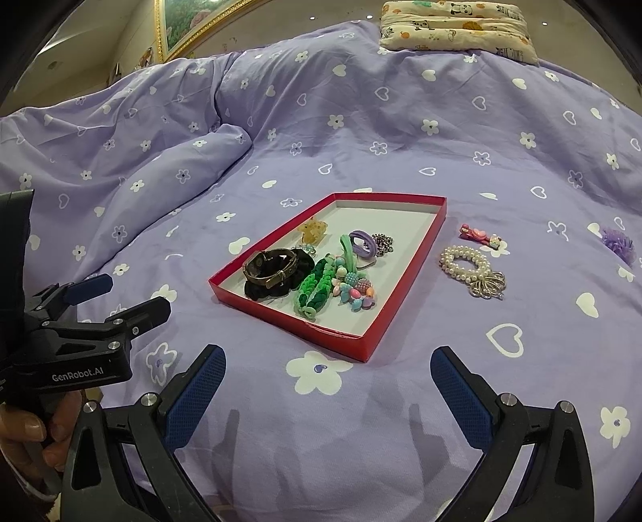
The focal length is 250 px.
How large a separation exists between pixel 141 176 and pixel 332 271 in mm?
654

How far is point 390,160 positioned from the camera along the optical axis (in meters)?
0.504

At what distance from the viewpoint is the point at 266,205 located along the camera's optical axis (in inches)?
19.08

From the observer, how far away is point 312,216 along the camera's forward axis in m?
0.409

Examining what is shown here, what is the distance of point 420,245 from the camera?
9.30 inches

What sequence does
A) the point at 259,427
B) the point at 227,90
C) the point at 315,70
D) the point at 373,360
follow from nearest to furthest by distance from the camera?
1. the point at 259,427
2. the point at 373,360
3. the point at 315,70
4. the point at 227,90

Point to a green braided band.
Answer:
[315,289]

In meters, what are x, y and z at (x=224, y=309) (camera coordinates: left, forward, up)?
(0.108, 0.246, -0.036)

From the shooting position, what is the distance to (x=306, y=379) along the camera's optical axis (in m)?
0.151

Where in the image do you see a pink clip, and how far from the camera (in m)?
[480,236], 0.274 m

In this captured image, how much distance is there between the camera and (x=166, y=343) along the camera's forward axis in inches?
7.32

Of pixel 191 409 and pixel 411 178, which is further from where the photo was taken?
pixel 411 178

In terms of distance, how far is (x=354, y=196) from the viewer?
0.429 meters

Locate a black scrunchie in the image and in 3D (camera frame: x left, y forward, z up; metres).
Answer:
(257, 290), at (0.075, 0.261, -0.016)

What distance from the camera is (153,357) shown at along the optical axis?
0.175 meters

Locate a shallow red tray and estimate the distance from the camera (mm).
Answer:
(402, 295), 215 mm

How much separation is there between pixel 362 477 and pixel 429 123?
0.632 m

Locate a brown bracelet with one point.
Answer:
(268, 268)

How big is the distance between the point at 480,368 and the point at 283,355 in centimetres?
14.7

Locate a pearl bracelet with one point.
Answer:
(466, 261)

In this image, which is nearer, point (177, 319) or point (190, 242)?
point (177, 319)

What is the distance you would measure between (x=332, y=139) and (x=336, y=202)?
24.2cm

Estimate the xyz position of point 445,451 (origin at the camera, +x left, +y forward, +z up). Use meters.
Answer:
(-0.066, 0.099, -0.097)
